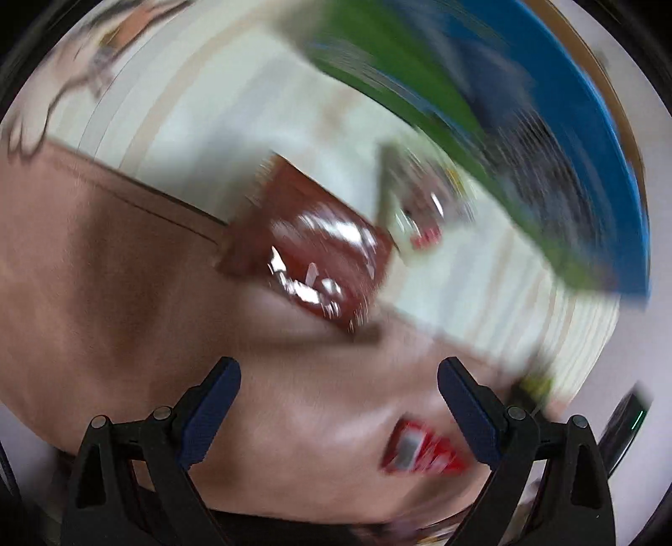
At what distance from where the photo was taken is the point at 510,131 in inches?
3.59

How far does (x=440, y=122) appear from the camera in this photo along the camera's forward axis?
115 mm

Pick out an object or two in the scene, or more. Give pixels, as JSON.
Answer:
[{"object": "blanket", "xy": [125, 272]}]

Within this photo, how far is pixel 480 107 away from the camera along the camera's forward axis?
89mm

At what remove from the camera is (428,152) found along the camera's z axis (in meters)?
0.127

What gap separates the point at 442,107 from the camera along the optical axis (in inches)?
4.04

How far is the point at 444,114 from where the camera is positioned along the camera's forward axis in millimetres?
107

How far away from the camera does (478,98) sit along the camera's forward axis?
84mm

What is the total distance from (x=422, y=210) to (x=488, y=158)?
2.14 inches

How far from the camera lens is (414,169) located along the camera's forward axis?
0.128m

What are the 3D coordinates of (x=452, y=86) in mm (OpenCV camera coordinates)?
(53, -90, 84)

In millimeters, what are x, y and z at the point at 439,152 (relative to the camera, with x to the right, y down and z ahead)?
(59, -76, 128)

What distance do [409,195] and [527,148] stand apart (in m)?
0.075
